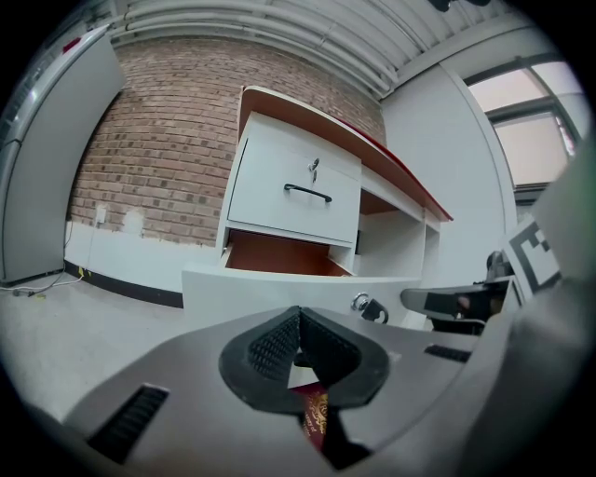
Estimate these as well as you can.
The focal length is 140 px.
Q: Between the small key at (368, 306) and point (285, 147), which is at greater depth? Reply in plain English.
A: I think point (285, 147).
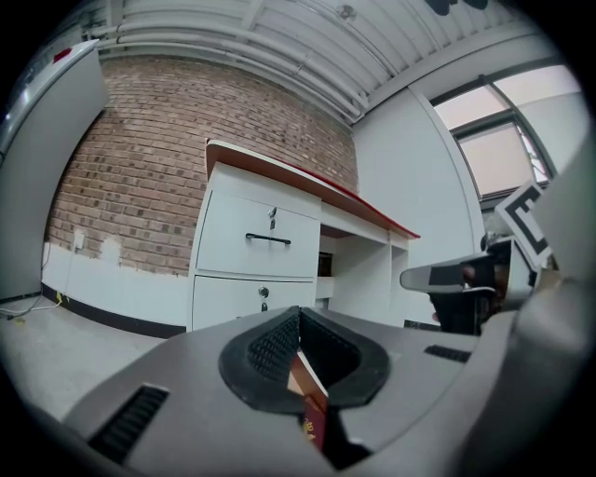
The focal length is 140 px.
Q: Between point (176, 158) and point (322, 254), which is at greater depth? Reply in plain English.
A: I think point (322, 254).
